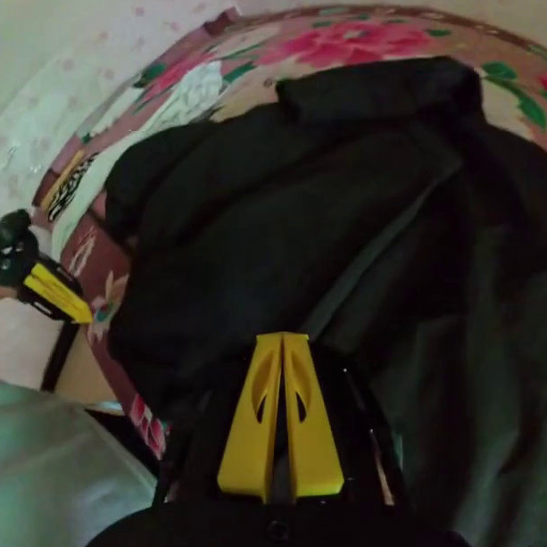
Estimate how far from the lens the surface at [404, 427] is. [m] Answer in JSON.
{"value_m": 0.164}

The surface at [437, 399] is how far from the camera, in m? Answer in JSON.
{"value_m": 0.164}

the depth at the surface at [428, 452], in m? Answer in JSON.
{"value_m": 0.146}

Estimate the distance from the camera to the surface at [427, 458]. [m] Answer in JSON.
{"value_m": 0.144}

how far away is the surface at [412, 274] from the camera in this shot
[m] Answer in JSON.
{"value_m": 0.226}

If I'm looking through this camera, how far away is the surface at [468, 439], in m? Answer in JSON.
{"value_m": 0.136}

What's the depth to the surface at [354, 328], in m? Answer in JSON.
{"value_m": 0.218}

